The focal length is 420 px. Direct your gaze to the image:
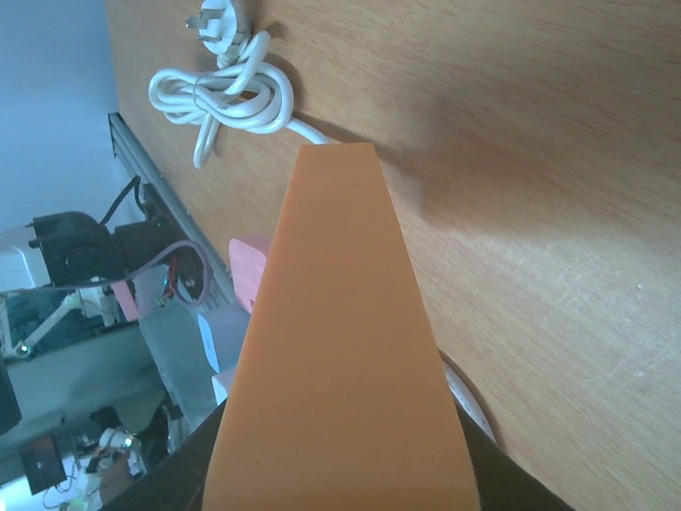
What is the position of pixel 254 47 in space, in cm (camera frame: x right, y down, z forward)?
(-4.9, -12.2, 24.7)

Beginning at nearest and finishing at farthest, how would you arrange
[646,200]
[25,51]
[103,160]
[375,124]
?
[646,200], [375,124], [25,51], [103,160]

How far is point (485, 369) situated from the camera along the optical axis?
0.190 meters

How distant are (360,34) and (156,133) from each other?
1.336ft

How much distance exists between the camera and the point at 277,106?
251mm

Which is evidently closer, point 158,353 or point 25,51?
point 25,51

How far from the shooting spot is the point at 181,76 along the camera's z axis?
0.290 meters

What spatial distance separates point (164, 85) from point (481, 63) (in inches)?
9.49

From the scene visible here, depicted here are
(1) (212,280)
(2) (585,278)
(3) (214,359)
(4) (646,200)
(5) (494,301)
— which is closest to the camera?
(4) (646,200)

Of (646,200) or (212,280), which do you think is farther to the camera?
(212,280)

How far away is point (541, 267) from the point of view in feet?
0.508

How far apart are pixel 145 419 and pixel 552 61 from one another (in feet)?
9.604

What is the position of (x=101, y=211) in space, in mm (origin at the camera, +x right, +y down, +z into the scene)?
(-466, -81, 821)

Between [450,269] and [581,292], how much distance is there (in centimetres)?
5.7

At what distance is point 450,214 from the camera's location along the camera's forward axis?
183 millimetres

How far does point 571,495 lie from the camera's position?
17.0cm

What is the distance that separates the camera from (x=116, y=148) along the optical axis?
0.732 m

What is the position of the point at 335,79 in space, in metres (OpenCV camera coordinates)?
(-0.001, -0.092, 0.221)

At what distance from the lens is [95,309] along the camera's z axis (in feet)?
4.483

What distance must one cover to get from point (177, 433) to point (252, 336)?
0.946 m

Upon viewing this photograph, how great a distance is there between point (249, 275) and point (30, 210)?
0.692 m

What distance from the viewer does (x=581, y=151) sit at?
13.3cm
